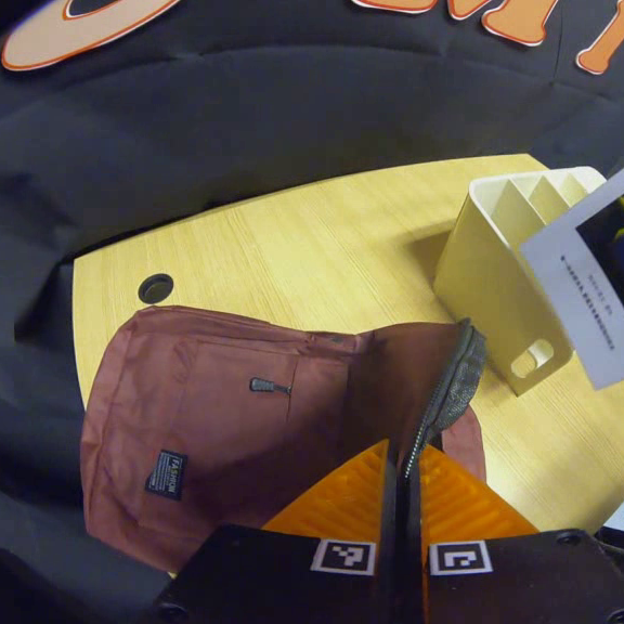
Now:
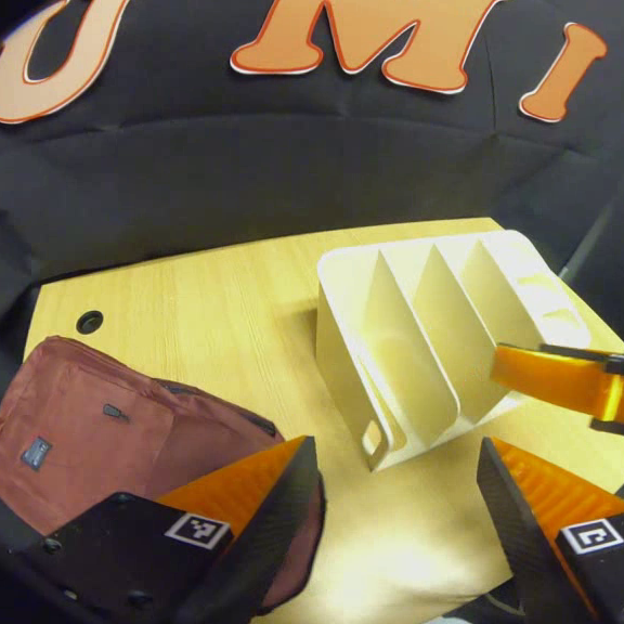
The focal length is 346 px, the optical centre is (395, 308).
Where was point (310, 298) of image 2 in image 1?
[408, 231]
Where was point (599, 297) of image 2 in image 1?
hidden
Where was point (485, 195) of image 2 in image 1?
[529, 134]
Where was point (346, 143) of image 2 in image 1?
[435, 82]
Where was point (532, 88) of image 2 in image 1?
[588, 46]
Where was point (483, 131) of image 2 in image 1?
[545, 78]
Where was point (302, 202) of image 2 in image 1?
[383, 138]
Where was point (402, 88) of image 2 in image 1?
[494, 37]
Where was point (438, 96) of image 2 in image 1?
[519, 47]
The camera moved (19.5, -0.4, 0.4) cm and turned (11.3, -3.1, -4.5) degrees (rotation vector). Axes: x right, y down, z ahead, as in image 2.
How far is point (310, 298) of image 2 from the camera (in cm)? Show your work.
In image 1: (408, 231)
Lens distortion: too large to triangulate
Depth ≈ 56.0 cm
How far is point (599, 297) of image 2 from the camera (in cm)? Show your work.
In image 1: hidden, so can't triangulate
Depth ≈ 105.2 cm
